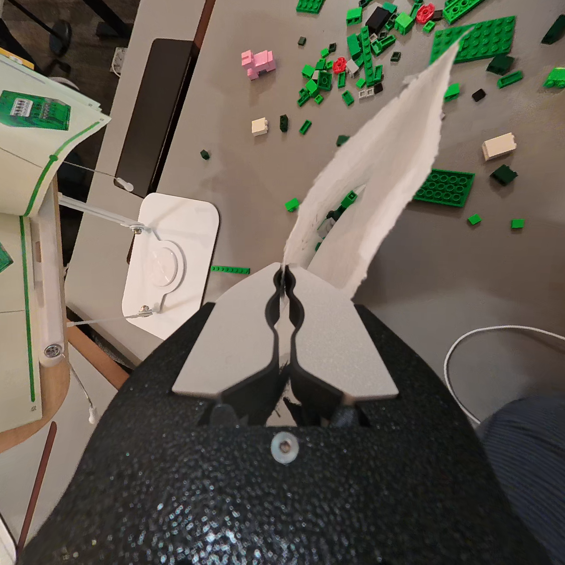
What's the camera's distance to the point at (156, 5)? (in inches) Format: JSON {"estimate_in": 15.8}
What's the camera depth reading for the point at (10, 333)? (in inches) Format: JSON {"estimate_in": 8.1}
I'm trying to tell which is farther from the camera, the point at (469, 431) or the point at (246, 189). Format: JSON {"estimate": "point at (246, 189)"}
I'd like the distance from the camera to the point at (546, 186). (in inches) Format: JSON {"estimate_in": 8.3}
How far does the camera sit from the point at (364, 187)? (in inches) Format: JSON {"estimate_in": 5.0}
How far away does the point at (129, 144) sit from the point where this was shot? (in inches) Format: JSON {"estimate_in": 16.7}
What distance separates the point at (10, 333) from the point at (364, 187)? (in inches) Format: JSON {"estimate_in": 12.0}
